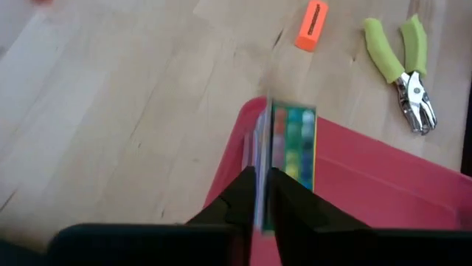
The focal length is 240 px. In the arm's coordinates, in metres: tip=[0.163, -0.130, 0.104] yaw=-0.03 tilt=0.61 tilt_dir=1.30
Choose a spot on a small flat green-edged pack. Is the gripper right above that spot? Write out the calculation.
Small flat green-edged pack: pixel (289, 140)
Spot straight below the gripper: (229, 186)
Offset right in the picture ≈ 0.019 m
Offset up in the picture ≈ 0.021 m
Picture right, in the arm's axes = (cos(yaw), sin(yaw)) = (cos(-0.03), sin(-0.03)) = (1.000, -0.030)
Picture up, in the arm's axes = (-sin(yaw), cos(yaw)) = (0.030, 1.000)
Move = offset right * picture right + offset up * picture up = 0.019 * (1.000, -0.030) + 0.021 * (0.030, 1.000) = (0.020, 0.020) m
Goal = tip + move = (0.163, -0.130) + (0.020, 0.020) = (0.183, -0.110) m
Distance to move = sqrt(0.020^2 + 0.020^2) = 0.028 m
Lined up (within 0.02 m)? 0.028 >= 0.02, so no
